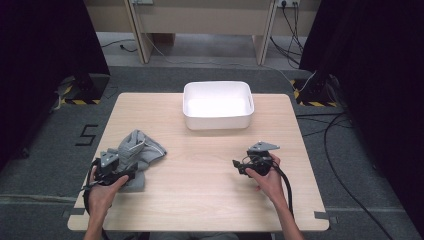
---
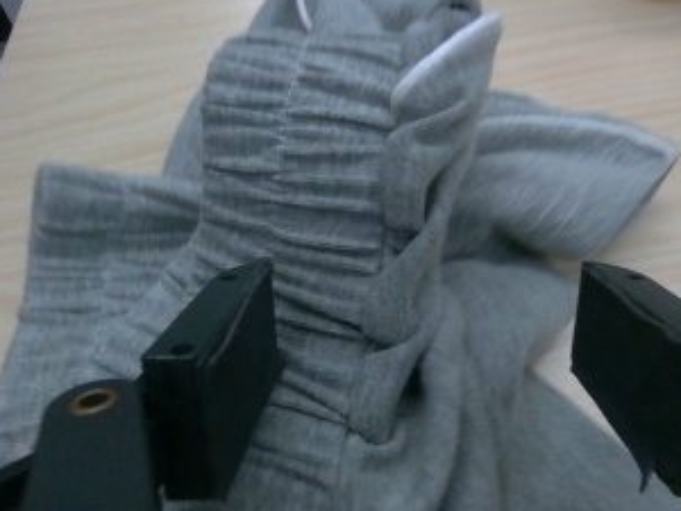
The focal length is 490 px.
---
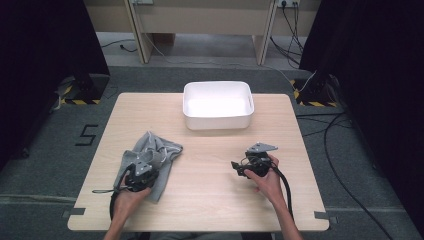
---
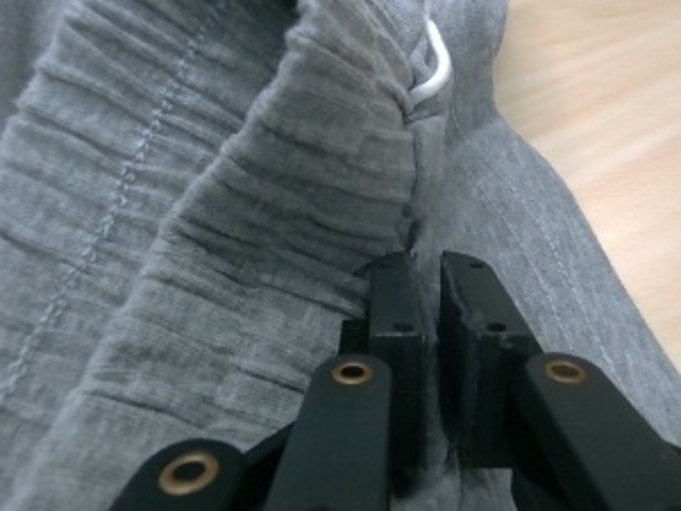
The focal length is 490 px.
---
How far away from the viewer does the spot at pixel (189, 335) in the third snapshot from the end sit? 74 mm
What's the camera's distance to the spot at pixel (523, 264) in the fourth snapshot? 100 mm
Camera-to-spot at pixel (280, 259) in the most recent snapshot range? 98 mm
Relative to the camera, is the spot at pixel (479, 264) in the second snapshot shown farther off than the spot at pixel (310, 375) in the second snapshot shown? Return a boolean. true
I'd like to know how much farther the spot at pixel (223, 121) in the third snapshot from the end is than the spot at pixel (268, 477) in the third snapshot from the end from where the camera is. 24 mm
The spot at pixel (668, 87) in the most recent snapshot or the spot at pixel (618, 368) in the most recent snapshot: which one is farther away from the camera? the spot at pixel (668, 87) in the most recent snapshot
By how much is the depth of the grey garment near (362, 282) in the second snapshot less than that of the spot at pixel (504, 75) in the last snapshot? 48 mm
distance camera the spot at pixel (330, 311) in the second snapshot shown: 107 mm
